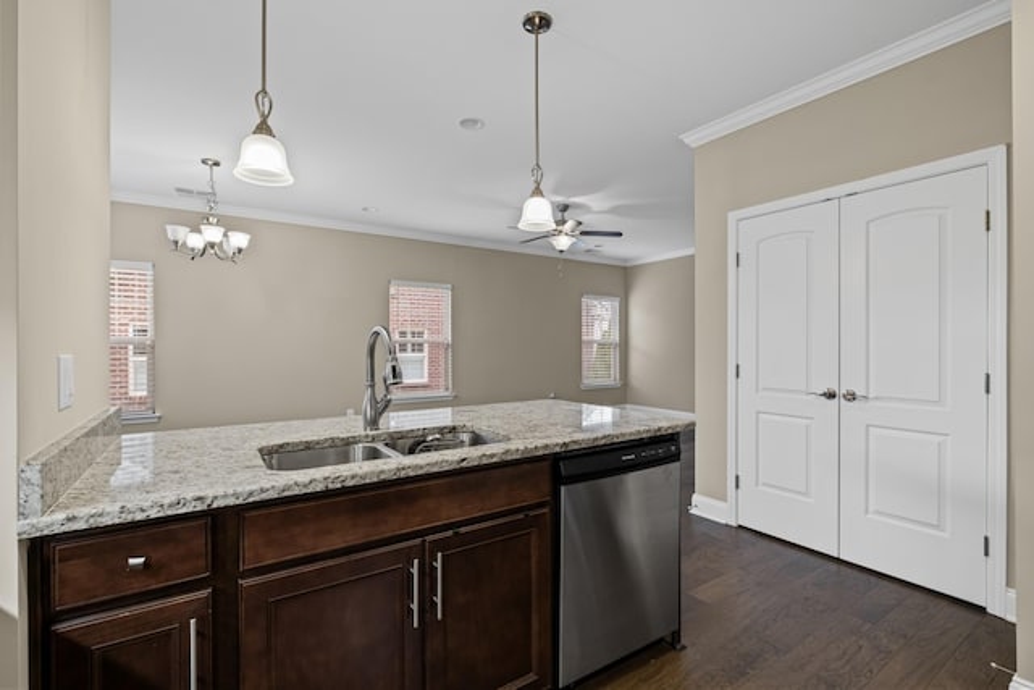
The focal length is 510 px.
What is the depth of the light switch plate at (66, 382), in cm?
127.2
